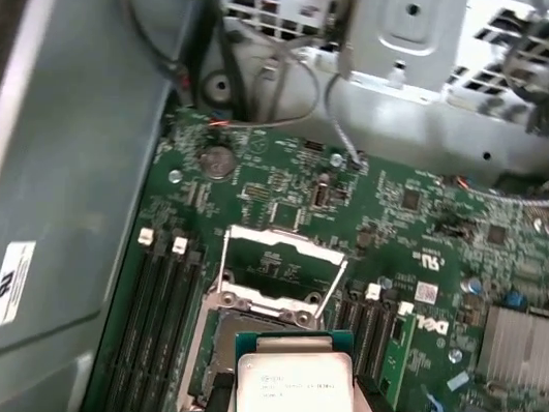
[request] Please compute the straight-line distance between the cpu cover at column 272, row 241 and point column 56, row 142. Round it.
[reply] 10 cm
[request] How much distance lies between point column 423, row 22 and the finned heat sink at column 520, row 348, point to point? Round it.
[reply] 19 cm
[request] Is it the finned heat sink at column 520, row 348 or the cpu cover at column 272, row 241 that's closer to the camera?
[reply] The cpu cover
[request] I need to know which of point column 313, row 295 and point column 252, row 387 is farther from the camera.
[reply] Point column 313, row 295
[request] Tell me the distance between the camera and point column 423, row 22. Round it.
[reply] 18 cm
